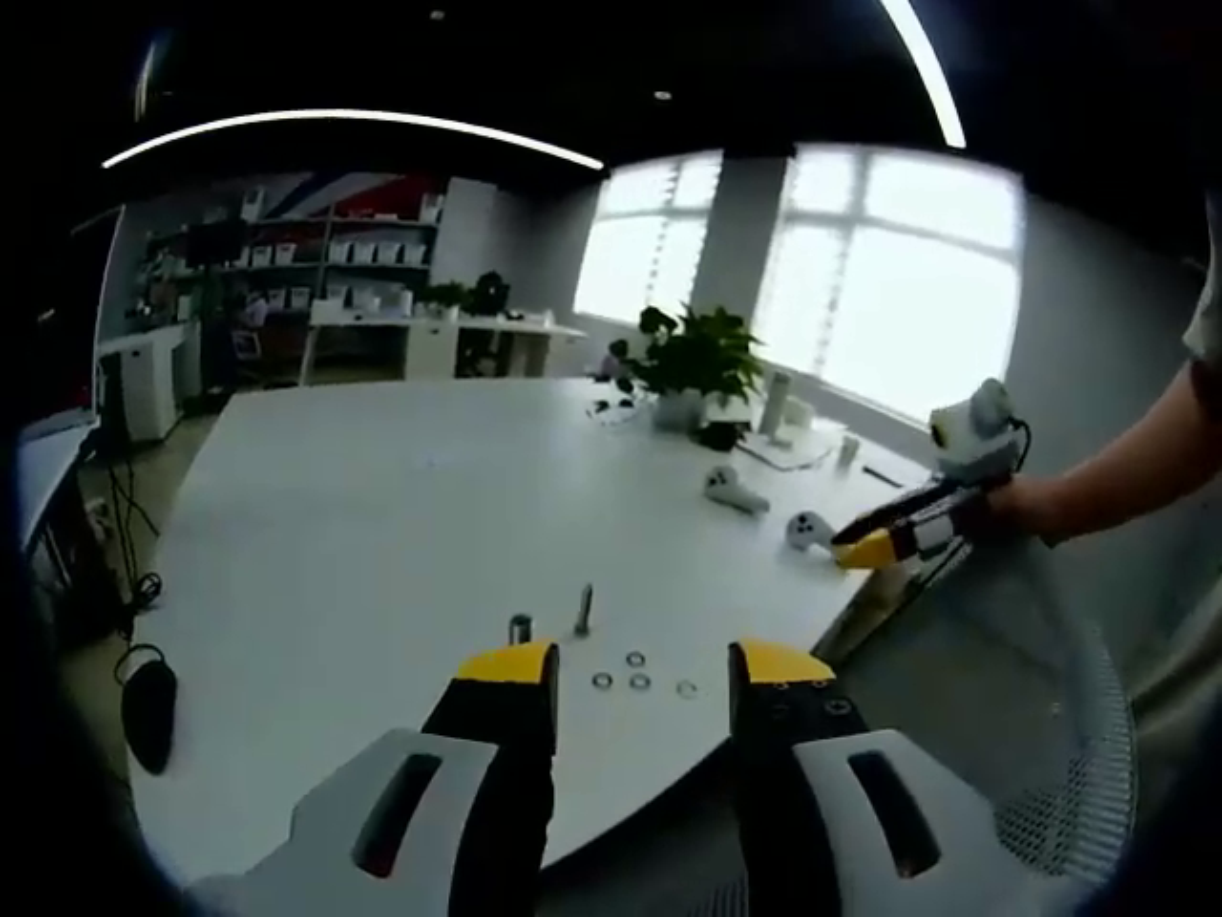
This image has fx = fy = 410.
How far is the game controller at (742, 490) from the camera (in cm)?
77.6
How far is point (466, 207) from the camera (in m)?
4.505
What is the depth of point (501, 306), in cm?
369.7
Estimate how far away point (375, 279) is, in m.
4.044
